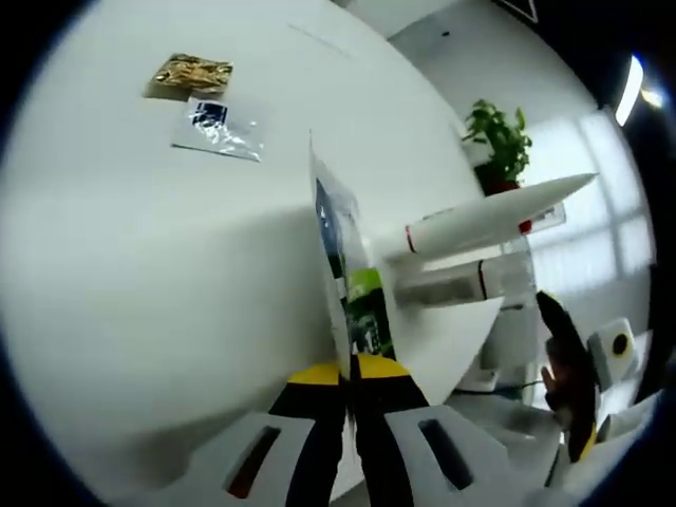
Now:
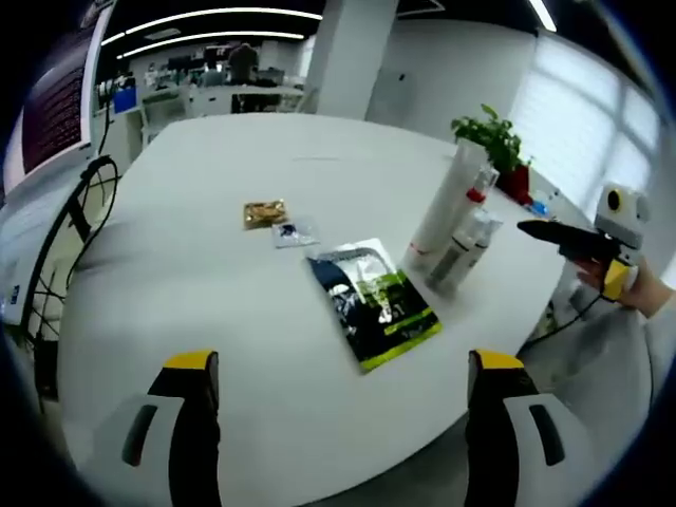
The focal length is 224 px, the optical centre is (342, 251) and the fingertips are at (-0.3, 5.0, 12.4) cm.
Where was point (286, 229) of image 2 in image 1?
[208, 113]
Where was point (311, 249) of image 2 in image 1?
[234, 167]
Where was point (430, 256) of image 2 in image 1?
[418, 257]
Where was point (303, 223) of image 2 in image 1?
[244, 112]
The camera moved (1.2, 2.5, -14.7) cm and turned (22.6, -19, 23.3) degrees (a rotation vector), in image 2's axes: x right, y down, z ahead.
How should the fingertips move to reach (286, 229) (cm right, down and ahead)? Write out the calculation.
Same point in image 1: (208, 113)
Lens distortion: too large to triangulate
Estimated depth ≈ 31.2 cm
Right of the camera ≈ -8.0 cm
Down from the camera ≈ -3.2 cm
Offset = (right, down, depth) − fingertips = (-8.0, -3.2, 31.2) − (-0.3, 5.0, 12.4) = (-7.7, -8.2, 18.8) cm
Is that point where the fingertips would close? no
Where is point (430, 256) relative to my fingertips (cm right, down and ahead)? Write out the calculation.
Same point in image 1: (418, 257)
Lens distortion: small
Corrected for the turn = (418, 257) rotated by (-22.6, 19, -23.3) degrees = (539, 301)
Shift in x = 539 − 430 = 109 px
Pixels from centre = 539 − 342 = 197 px
Depth = (focal length × move right − pixels from centre × move ahead) ÷ shift = (224 × 1.2 − 197 × (-14.7)) ÷ 109 = (268.8 − (-2895.9)) ÷ 109 = 3164.7 ÷ 109 = 29.0 cm
Right of the camera ≈ 12.0 cm
Down from the camera ≈ 0.6 cm
Offset = (right, down, depth) − fingertips = (12.0, 0.6, 29.0) − (-0.3, 5.0, 12.4) = (12.3, -4.4, 16.6) cm
Is that point where the fingertips would close? no
